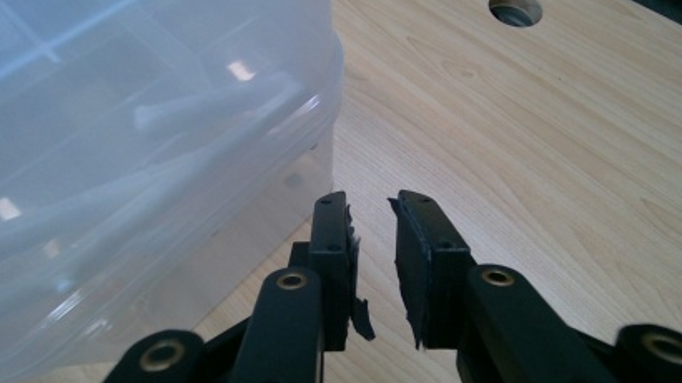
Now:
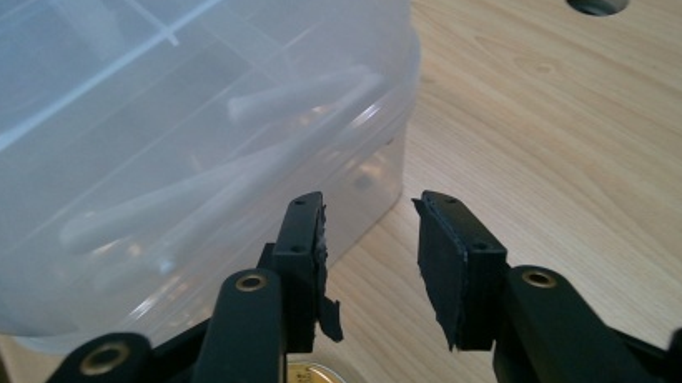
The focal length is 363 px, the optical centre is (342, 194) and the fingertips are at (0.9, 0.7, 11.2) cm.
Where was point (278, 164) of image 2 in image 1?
[196, 171]
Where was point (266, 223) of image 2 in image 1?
[184, 232]
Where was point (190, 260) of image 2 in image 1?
[100, 272]
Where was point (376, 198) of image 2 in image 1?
[307, 196]
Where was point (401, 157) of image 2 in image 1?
[330, 157]
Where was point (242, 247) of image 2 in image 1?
[157, 257]
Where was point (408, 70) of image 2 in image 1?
[332, 77]
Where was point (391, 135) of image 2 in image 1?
[317, 139]
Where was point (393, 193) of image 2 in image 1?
[323, 192]
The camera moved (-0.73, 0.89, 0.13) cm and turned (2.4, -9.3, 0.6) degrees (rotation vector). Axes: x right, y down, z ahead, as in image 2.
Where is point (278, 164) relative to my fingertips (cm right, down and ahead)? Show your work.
Same point in image 1: (196, 171)
Lens distortion: small
With the camera's turn undone = (196, 171) rotated by (-2.4, 9.3, -0.6) degrees = (261, 188)
Shift in y = 188 − 164 = 24 px
Pixels from centre = 188 − 194 = -6 px
Depth = (focal length × move down − pixels from centre × move ahead) / shift = (363 × 0.89 − (-6) × 0.13) / 24 = (323.07 − (-0.78)) / 24 = 323.85 / 24 = 13.5 cm
Right of the camera = (x − centre x) × depth / focal length = (278 − 342) × 13.5 / 363 = -2.4 cm
Down from the camera = (y − centre y) × depth / focal length = (164 − 194) × 13.5 / 363 = -1.1 cm
From the fingertips = (right, down, depth) − fingertips = (-2.4, -1.1, 13.5) − (0.9, 0.7, 11.2) = (-3.3, -1.8, 2.3) cm
Would the fingertips close on that exact spot? no
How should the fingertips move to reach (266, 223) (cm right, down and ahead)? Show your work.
Same point in image 1: (184, 232)
Lens distortion: small
With the camera's turn undone = (184, 232) rotated by (-2.4, 9.3, -0.6) degrees = (250, 246)
Shift in y = 246 − 223 = 23 px
Pixels from centre = 246 − 194 = 52 px
Depth = (focal length × move down − pixels from centre × move ahead) / shift = (363 × 0.89 − 52 × 0.13) / 23 = (323.07 − 6.76) / 23 = 316.31 / 23 = 13.8 cm
Right of the camera = (x − centre x) × depth / focal length = (266 − 342) × 13.8 / 363 = -2.9 cm
Down from the camera = (y − centre y) × depth / focal length = (223 − 194) × 13.8 / 363 = 1.1 cm
From the fingertips = (right, down, depth) − fingertips = (-2.9, 1.1, 13.8) − (0.9, 0.7, 11.2) = (-3.8, 0.4, 2.6) cm
Would the fingertips close on that exact spot? no
